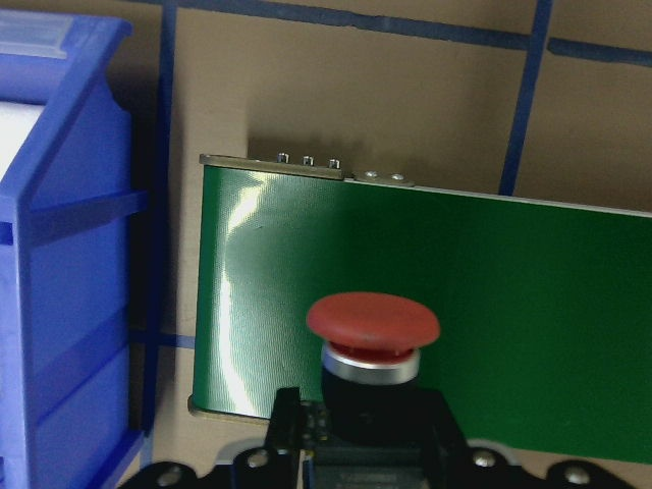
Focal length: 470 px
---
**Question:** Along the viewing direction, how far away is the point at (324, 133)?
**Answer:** Around 32.1 centimetres.

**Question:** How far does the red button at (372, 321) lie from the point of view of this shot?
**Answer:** Around 14.2 centimetres.

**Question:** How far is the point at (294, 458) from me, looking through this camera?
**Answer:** Around 12.2 centimetres.

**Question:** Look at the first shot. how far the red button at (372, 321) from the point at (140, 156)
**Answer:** Around 25.2 centimetres.

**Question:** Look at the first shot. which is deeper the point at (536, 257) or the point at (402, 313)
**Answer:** The point at (536, 257).

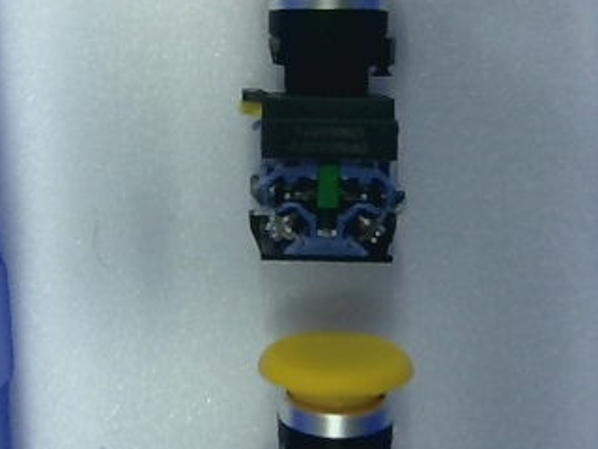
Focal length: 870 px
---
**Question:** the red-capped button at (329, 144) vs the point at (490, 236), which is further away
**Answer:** The point at (490, 236).

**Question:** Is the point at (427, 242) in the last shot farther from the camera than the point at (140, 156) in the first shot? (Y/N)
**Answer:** N.

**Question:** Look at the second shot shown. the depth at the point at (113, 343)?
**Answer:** Around 23.8 centimetres.

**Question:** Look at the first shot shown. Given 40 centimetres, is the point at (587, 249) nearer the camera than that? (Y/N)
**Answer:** Y.

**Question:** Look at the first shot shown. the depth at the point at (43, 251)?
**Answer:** Around 22.9 centimetres.

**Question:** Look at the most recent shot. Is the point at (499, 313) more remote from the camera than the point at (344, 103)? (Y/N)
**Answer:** Y.

